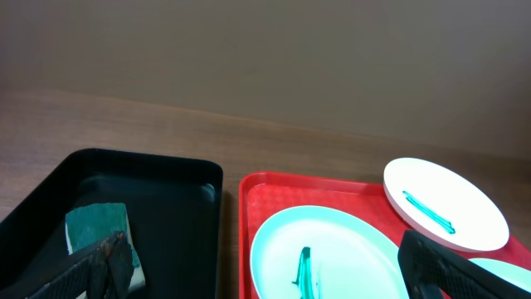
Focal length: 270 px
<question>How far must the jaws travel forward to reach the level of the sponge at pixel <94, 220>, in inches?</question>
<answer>5.1</answer>
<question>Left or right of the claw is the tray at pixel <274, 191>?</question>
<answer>right</answer>
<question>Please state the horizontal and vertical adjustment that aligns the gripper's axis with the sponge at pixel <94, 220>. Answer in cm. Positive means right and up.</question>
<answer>-16.4, -10.0</answer>
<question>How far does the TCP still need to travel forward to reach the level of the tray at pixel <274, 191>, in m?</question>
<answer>0.262</answer>
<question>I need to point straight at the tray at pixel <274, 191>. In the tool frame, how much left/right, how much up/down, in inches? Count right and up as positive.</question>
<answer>0.4, -6.2</answer>
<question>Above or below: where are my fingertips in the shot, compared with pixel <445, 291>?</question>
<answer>above</answer>
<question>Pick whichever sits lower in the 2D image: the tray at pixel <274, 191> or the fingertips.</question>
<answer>the fingertips</answer>
